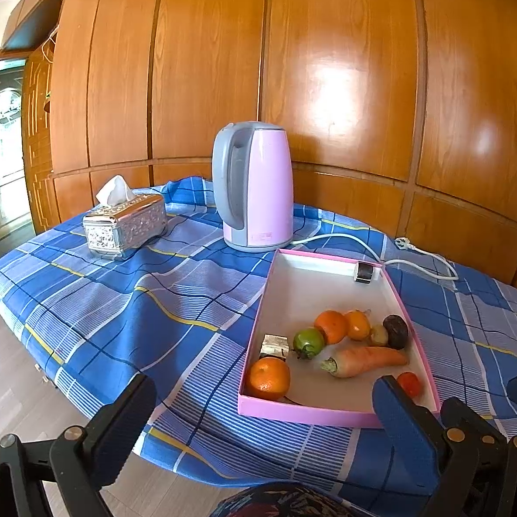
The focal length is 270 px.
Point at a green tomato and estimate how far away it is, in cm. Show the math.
Location: (308, 341)
Edge pixels: (294, 350), (322, 335)
Size in the image = √((322 - 294)² + (350 - 335)²) = 32 px
True size ≈ 3.3 cm
Depth = focal length × true size / size in the image = 270 × 3.3 / 32 = 27.8 cm
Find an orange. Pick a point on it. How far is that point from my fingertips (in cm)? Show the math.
Where the fingertips would meet: pixel (263, 368), depth ≈ 13.1 cm
Orange: pixel (267, 381), depth ≈ 21.8 cm
Ahead = object depth - fingertip depth = 21.8 - 13.1 = 8.7 cm
Right of the fingertips ≈ 0.3 cm
Down from the fingertips ≈ 3.5 cm
Distance = √(ahead² + right² + down²) = √(8.7² + 0.3² + 3.5²) = 9.4 cm
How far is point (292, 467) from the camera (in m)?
0.188
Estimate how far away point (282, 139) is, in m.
0.418
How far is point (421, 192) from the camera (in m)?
0.526
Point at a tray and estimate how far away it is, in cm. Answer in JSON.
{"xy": [305, 284], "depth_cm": 41.2}
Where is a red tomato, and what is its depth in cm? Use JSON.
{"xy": [409, 383], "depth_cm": 22.9}
